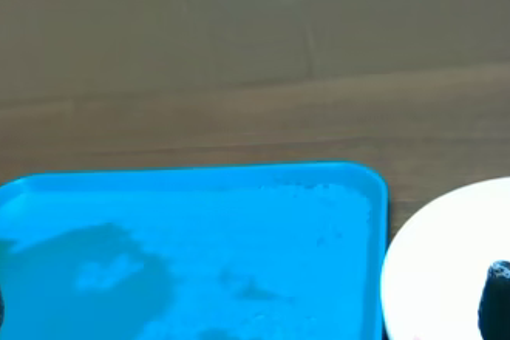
### Is the blue plate at (186, 274) positioned less than 10 centimeters from the arm's fingertips? (Y/N)
N

